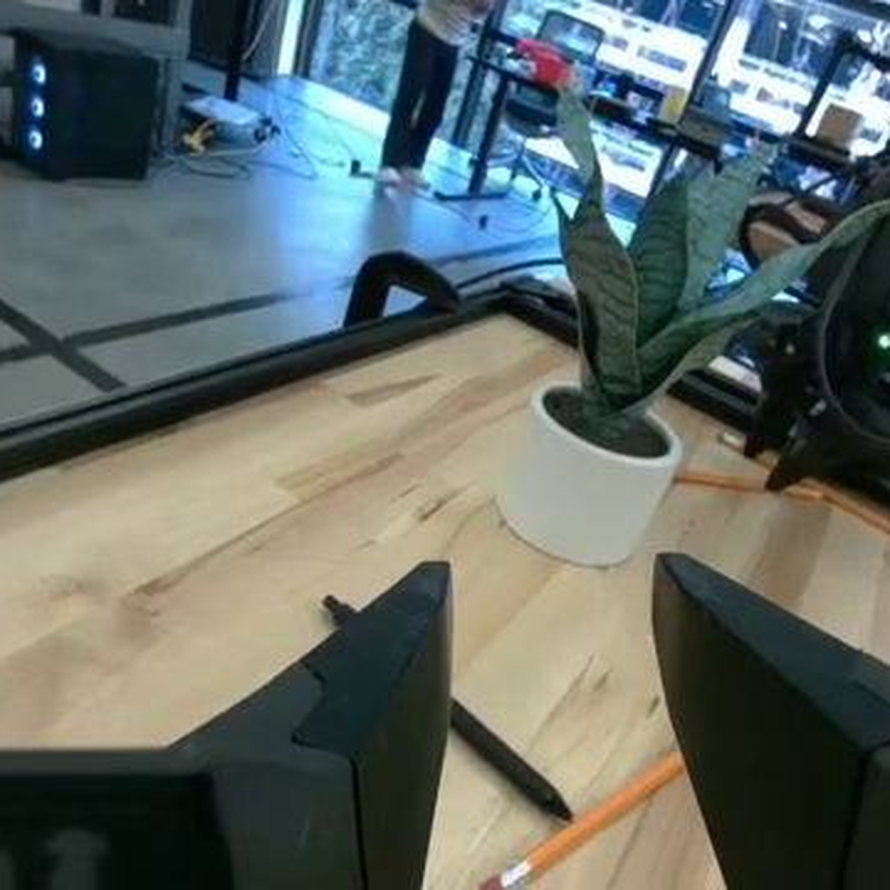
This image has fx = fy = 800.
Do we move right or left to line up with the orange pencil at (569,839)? Right.
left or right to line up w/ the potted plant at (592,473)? Right!
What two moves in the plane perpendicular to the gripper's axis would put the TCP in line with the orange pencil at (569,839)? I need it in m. The gripper should go 0.026m to the right and 0.191m down.
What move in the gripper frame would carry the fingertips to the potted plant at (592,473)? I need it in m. In the end effector's own frame, reaching the potted plant at (592,473) takes a move of 0.054m to the right, 0.108m down and 0.321m forward.
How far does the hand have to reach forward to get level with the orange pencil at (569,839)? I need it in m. Roughly 0.144m ahead of the tips.
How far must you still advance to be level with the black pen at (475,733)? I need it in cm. About 18.1cm, forward only.
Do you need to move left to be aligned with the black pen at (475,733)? Yes.
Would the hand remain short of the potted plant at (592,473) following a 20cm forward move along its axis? Yes.
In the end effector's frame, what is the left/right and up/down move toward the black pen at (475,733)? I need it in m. In the tool frame, pointing the fingers straight at the black pen at (475,733) calls for a shift of 0.011m to the left and 0.171m down.
